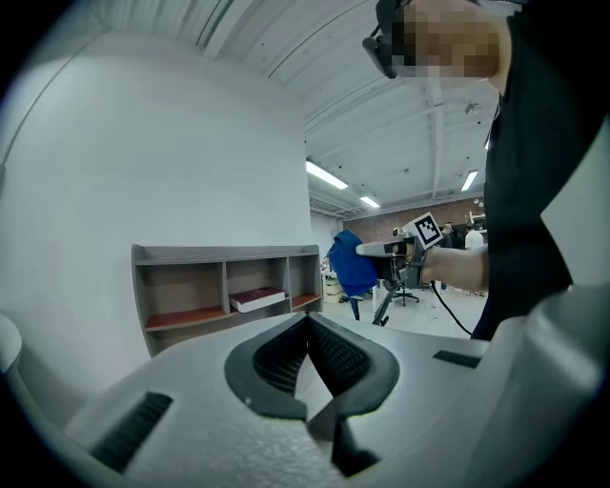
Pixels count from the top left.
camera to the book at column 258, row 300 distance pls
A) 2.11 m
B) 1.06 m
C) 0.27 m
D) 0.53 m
D
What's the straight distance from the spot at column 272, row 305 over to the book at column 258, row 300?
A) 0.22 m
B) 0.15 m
A
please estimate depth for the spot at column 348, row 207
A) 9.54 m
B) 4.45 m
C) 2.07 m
B
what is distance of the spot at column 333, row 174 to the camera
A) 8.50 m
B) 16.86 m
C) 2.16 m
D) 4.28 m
C
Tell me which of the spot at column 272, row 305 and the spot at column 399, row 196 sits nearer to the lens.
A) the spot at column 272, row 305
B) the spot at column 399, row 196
A
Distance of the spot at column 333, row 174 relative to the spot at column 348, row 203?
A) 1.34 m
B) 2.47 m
B
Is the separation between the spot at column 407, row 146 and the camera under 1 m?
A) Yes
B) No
B
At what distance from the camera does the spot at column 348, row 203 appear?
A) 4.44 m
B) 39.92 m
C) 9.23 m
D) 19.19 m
A
